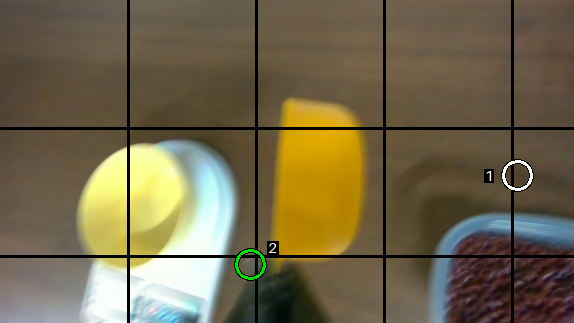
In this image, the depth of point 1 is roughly 0.314 metres.
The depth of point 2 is 0.350 metres.
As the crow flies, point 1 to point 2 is 0.279 metres.
